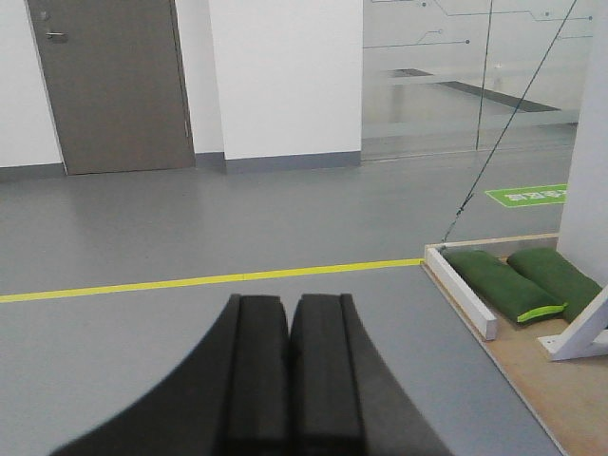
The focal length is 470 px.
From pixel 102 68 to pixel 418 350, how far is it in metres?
2.674

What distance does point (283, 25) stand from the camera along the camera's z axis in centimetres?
288.8

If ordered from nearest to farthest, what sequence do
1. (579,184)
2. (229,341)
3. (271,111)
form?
(229,341), (579,184), (271,111)

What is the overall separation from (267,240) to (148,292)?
1.967ft

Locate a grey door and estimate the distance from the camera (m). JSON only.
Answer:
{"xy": [114, 85], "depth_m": 3.143}

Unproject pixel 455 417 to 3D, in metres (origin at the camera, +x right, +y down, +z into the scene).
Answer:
(0.417, 0.533, 1.211)

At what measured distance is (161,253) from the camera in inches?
84.65

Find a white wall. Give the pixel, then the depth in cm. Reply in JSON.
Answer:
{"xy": [285, 76], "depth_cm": 299.9}

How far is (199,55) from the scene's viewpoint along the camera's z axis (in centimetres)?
313.1

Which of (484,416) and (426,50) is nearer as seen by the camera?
(484,416)

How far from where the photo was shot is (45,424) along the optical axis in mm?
1258

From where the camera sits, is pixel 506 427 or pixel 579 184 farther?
pixel 579 184

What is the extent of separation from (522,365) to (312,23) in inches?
89.63

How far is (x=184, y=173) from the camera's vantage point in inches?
128.60

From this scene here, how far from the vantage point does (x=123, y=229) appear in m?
2.431

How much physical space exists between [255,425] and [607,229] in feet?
6.156

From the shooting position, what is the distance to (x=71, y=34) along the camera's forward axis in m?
3.006

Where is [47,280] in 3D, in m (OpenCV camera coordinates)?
(-1.014, 0.300, 1.973)

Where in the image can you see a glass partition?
[466,76]

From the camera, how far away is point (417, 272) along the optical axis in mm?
1886
